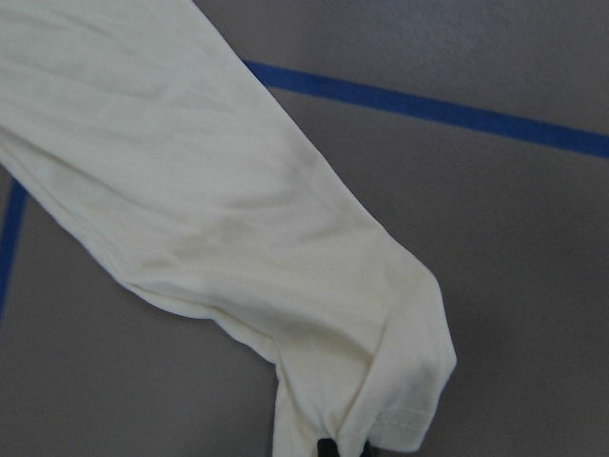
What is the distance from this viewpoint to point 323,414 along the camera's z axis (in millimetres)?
192

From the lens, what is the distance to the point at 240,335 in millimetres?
209

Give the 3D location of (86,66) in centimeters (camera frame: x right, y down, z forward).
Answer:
(-10.9, -8.0, 21.8)

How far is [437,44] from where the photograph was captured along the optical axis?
0.675ft

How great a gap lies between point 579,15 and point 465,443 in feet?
0.67

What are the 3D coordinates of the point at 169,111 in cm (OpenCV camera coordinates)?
(-6.6, -5.6, 21.3)

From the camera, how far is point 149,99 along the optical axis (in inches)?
8.43

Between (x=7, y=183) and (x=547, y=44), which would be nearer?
(x=547, y=44)

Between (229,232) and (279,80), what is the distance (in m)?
0.08

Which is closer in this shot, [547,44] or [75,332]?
[547,44]

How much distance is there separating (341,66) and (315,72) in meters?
0.01

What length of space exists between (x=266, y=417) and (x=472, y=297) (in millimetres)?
113

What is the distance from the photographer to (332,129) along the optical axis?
8.27 inches

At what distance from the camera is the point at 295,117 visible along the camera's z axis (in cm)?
21.2

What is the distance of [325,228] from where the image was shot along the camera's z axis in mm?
207

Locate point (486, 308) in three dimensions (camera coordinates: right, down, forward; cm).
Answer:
(8.4, 3.8, 20.4)

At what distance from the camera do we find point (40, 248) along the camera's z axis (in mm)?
224

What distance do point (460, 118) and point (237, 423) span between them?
18.0 centimetres

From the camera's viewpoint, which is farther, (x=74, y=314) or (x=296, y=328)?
(x=74, y=314)

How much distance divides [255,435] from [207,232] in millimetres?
101

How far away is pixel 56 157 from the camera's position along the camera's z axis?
217 mm
